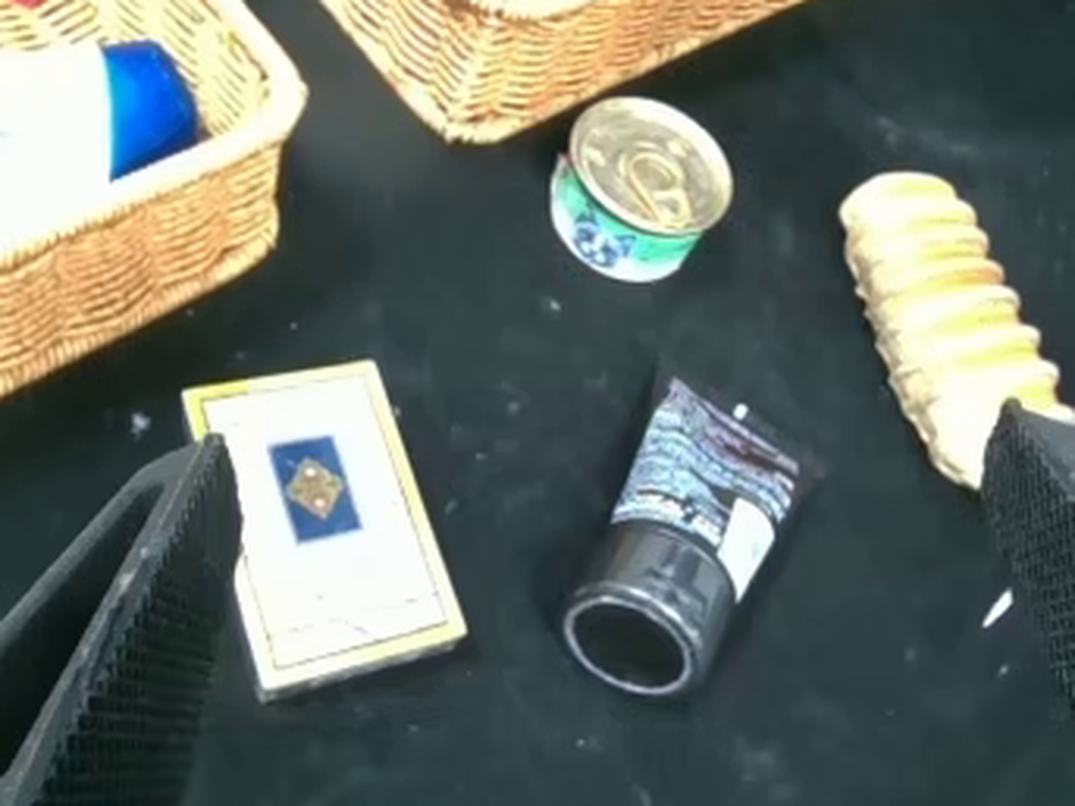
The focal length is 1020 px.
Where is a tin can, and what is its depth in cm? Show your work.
Location: (644, 189)
Opposite edges: (578, 255), (689, 120)
Apparent span = sqrt((689 - 578)**2 + (255 - 120)**2) = 175 px
Physical span ~ 6.8 cm
Depth = focal length * physical span / apparent span = 1020 * 6.8 / 175 = 39.6 cm
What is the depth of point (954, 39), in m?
0.540
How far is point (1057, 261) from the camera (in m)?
0.484
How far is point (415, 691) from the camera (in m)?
0.305
